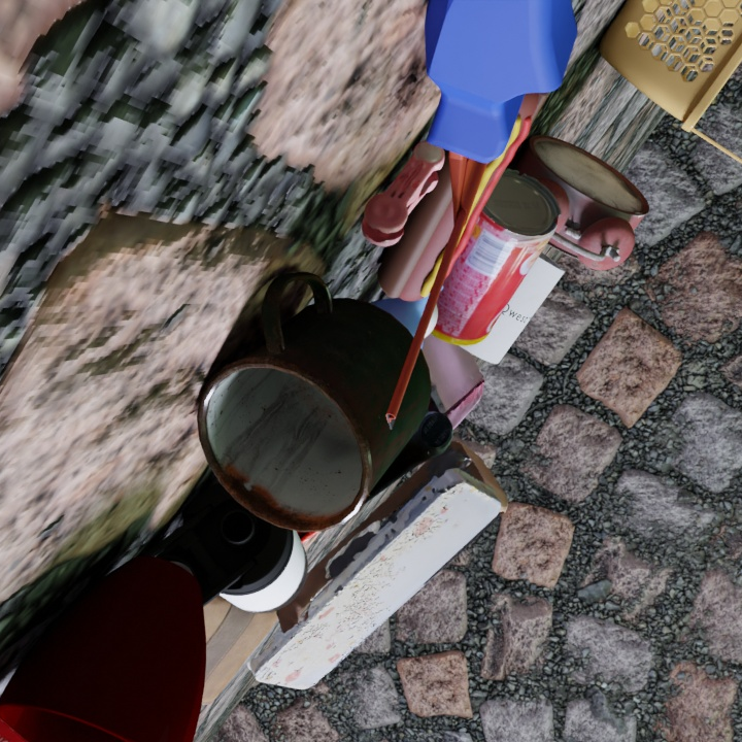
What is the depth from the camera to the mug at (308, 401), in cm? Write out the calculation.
Edges: (216, 479), (405, 328)
True size parallel to the image plane ~ 11.0 cm
Size in the image = sqrt((405 - 216)**2 + (479 - 328)**2) = 242 px
Focal length ~ 950 px
Distance = focal length * true size / size in the image = 950 * 11.0 / 242 = 43.2 cm
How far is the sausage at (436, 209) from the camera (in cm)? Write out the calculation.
Edges: (527, 95), (394, 297)
True size parallel to the image plane ~ 13.2 cm
Size in the image = sqrt((527 - 394)**2 + (297 - 95)**2) = 242 px
Distance = focal length * true size / size in the image = 950 * 13.2 / 242 = 51.8 cm
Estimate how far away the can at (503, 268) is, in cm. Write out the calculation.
Edges: (540, 182), (449, 342)
True size parallel to the image plane ~ 13.5 cm
Size in the image = sqrt((540 - 449)**2 + (342 - 182)**2) = 184 px
Distance = focal length * true size / size in the image = 950 * 13.5 / 184 = 69.7 cm
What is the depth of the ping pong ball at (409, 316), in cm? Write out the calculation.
Edges: (374, 302), (436, 323)
True size parallel to the image plane ~ 4.4 cm
Size in the image = sqrt((436 - 374)**2 + (323 - 302)**2) = 65 px
Distance = focal length * true size / size in the image = 950 * 4.4 / 65 = 64.3 cm
